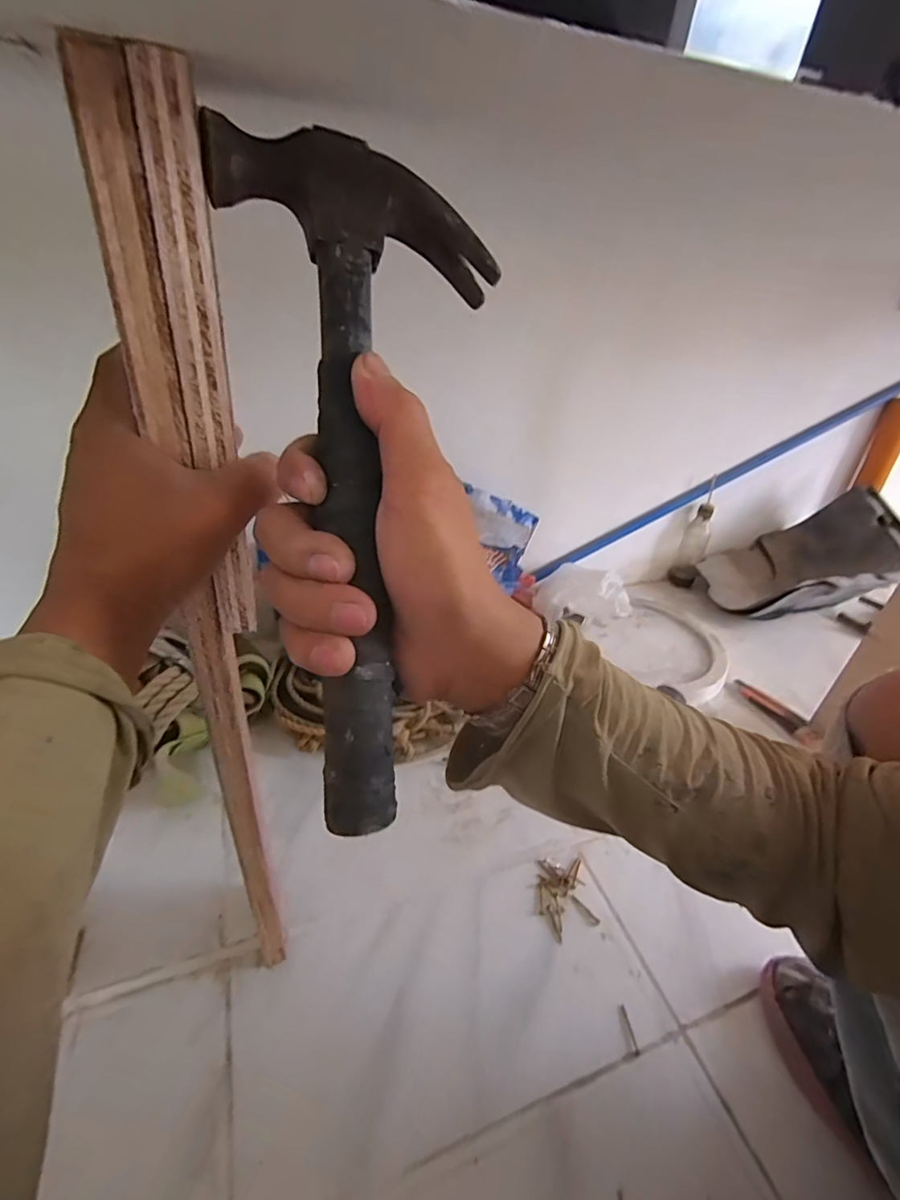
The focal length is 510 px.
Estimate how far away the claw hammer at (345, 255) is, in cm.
21.6
